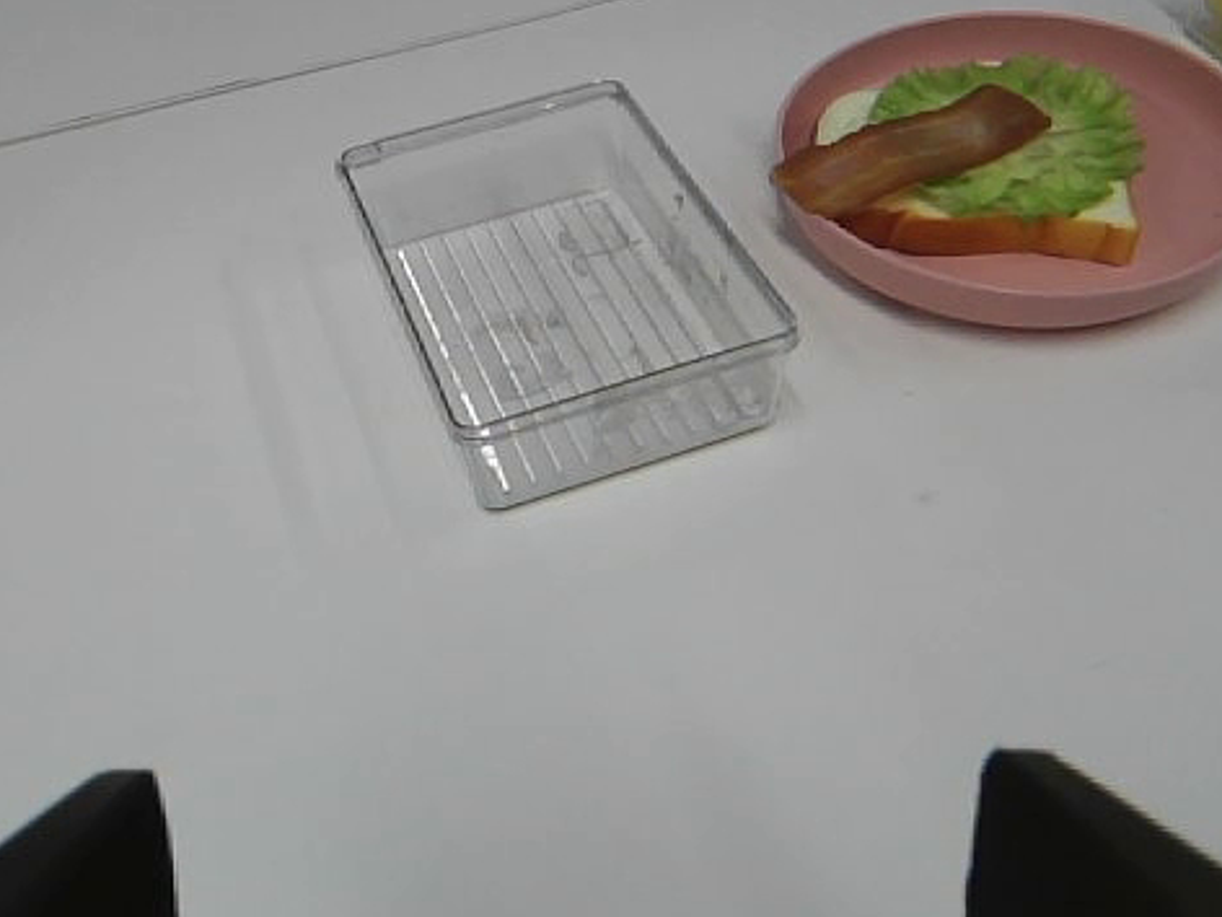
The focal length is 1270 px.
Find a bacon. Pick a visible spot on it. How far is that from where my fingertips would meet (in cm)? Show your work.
Where the fingertips would meet: pixel (561, 849), depth ≈ 12.1 cm
Bacon: pixel (886, 156), depth ≈ 53.6 cm
Forward = object depth − fingertip depth = 53.6 − 12.1 = 41.5 cm
Right of the fingertips ≈ 13.5 cm
Down from the fingertips ≈ -18.0 cm
Straight-line distance = √(forward² + right² + down²) = √(41.5² + 13.5² + (-18.0)²) = 47.2 cm
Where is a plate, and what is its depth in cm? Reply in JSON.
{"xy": [1202, 195], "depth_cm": 55.4}
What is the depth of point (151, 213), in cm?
61.3
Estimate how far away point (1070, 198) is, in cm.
53.4
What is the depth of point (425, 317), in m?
0.55
